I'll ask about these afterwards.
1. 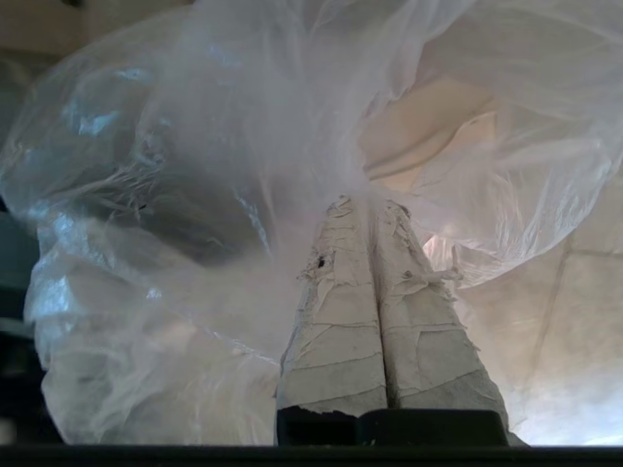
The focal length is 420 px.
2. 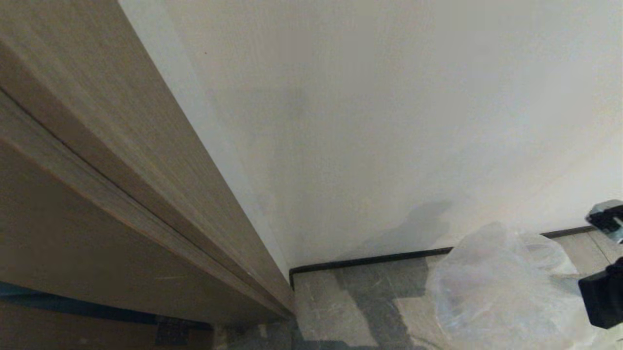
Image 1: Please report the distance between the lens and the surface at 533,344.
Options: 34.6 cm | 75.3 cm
75.3 cm
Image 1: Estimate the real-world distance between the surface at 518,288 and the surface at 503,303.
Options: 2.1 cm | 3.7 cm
3.7 cm
